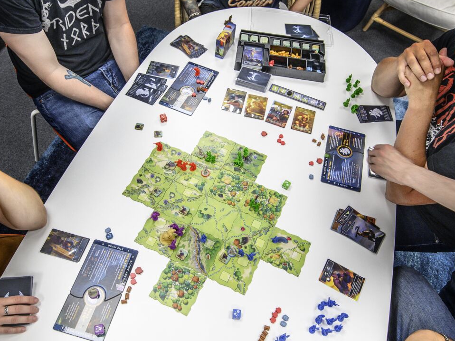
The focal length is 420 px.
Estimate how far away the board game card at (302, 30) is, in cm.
207.6
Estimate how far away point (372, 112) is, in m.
1.744
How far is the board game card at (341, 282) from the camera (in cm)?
127.0
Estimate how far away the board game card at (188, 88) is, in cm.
173.2
